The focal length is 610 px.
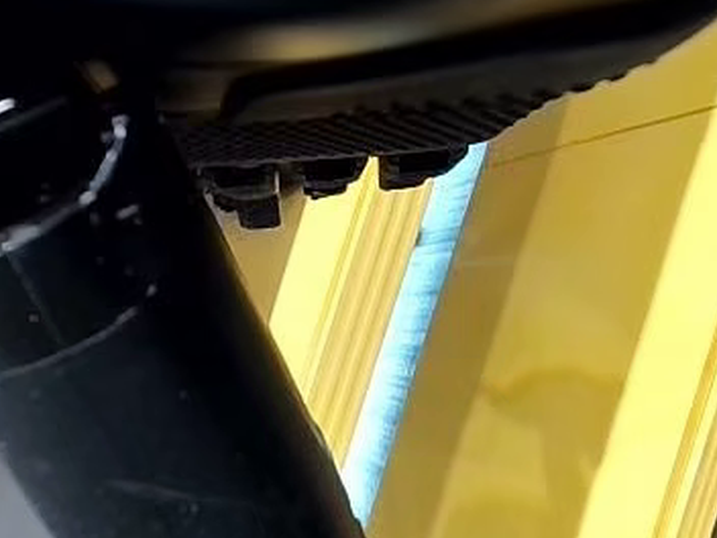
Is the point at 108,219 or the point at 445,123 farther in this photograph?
the point at 445,123

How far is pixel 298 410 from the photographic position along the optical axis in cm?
7.2

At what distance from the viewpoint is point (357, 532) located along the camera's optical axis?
0.262 feet

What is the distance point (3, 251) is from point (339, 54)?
3.5 centimetres

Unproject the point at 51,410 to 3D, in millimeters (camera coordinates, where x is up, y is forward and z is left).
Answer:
(-14, 56, 31)

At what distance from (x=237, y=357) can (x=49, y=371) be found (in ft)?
0.063

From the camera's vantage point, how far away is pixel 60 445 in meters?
0.057

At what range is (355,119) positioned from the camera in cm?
7.3

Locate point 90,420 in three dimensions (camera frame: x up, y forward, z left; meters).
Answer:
(-0.015, 0.057, 0.027)

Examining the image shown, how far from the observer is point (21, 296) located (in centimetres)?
5.2

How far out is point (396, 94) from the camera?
6.7cm

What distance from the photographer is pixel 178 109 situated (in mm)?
63

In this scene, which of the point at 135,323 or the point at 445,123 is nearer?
the point at 135,323

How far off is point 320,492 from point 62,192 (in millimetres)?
45

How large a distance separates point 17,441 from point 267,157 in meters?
0.048

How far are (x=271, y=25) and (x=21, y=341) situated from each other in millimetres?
37

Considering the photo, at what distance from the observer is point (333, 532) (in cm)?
7.4

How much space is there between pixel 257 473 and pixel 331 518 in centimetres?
1.4

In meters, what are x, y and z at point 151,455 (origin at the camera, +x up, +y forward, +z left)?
(-0.019, 0.060, 0.021)

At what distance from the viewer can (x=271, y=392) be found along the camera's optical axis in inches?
2.67
